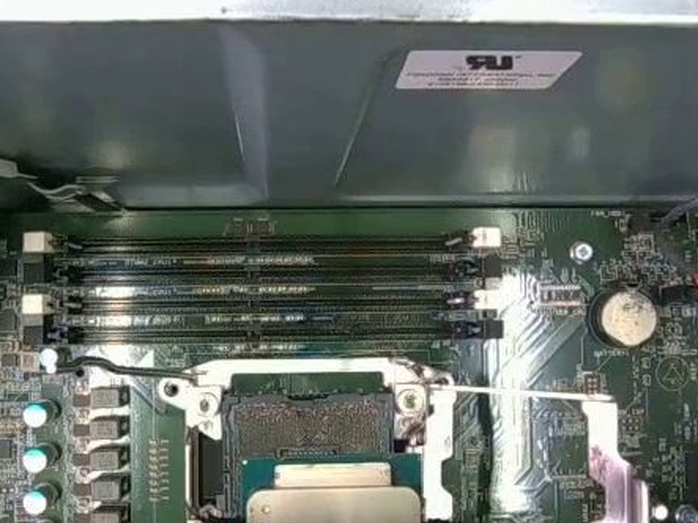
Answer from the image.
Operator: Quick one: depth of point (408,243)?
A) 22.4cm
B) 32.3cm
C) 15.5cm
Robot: A)
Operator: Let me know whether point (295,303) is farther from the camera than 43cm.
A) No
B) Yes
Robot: A)
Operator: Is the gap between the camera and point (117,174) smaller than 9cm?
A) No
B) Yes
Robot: A)
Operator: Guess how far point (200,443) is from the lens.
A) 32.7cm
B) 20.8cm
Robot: B)
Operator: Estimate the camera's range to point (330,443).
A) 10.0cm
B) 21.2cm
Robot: B)
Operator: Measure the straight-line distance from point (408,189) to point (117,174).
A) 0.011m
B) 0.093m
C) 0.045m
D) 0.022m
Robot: B)
